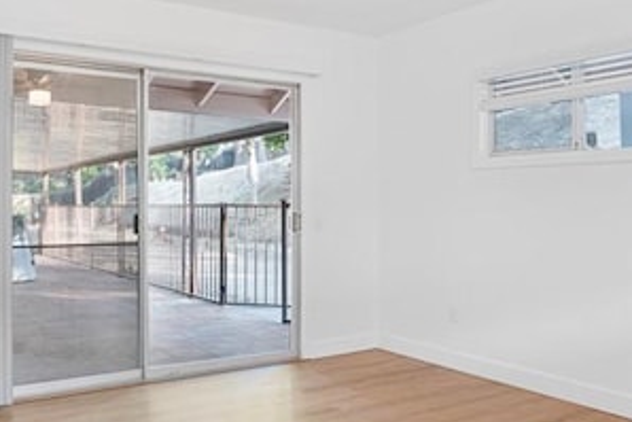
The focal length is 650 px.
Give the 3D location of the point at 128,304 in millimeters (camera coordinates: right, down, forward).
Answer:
(-1245, 613, 4213)

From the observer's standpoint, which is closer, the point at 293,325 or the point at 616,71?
the point at 616,71

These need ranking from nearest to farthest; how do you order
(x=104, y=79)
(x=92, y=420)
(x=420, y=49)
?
1. (x=92, y=420)
2. (x=104, y=79)
3. (x=420, y=49)

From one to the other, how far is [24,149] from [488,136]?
3.07 m

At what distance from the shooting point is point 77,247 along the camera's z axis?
3.98 meters

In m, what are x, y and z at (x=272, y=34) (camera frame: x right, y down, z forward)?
(-0.33, -1.32, 4.78)

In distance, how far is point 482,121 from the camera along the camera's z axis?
4644mm

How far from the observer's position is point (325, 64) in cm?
509

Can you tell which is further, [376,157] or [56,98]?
[376,157]

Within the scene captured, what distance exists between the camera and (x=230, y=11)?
14.8 ft

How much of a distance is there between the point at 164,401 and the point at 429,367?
6.37ft

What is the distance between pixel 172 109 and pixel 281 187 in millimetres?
1905

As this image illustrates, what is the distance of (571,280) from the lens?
4153 mm

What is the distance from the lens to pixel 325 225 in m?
5.11

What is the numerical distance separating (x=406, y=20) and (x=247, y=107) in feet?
4.89

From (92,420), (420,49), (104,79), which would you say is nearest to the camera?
(92,420)

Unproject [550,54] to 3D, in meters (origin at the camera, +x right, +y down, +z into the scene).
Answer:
(1.41, -0.97, 4.18)

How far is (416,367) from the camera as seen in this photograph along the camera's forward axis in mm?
4820

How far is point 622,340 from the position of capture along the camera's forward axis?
12.9ft

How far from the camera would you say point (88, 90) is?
4004 mm

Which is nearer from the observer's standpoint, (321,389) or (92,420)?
(92,420)

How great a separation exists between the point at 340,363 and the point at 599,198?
2.05 metres

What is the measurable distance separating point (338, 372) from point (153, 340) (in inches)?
61.0
